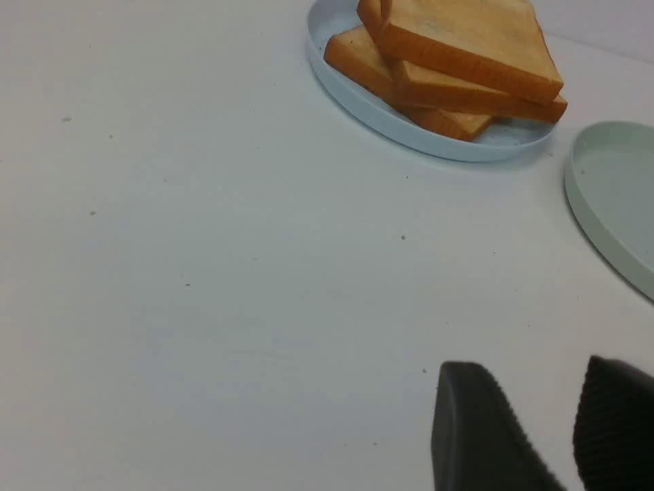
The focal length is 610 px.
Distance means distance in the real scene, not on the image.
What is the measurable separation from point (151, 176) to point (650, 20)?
49.6cm

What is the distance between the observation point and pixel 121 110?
31.4 cm

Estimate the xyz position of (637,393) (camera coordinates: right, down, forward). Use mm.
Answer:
(51, 24, 104)

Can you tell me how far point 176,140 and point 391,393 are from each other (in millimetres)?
165

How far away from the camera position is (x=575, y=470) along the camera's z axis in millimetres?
250

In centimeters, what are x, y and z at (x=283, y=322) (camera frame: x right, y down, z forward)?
(-1.8, 3.2, 25.5)

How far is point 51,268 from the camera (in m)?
0.236

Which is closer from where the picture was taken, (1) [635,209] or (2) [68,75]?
(2) [68,75]

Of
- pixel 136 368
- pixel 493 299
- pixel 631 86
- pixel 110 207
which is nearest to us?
pixel 136 368

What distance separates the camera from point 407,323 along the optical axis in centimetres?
27.7

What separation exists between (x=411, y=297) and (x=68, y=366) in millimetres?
153

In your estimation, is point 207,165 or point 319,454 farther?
point 207,165

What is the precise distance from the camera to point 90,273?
24.0 centimetres

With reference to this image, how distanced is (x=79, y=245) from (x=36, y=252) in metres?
0.016

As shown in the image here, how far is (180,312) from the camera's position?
0.791 ft

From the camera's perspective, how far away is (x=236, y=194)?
299 millimetres

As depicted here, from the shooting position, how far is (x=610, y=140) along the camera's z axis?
0.445 metres

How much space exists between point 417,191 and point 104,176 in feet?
0.552

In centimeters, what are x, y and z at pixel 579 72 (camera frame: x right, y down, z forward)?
(21.5, -14.8, 54.2)

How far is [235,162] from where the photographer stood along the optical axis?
31.6 centimetres

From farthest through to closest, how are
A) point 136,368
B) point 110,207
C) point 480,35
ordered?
point 480,35
point 110,207
point 136,368

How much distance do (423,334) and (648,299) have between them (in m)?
0.151

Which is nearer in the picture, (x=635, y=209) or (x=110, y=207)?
(x=110, y=207)
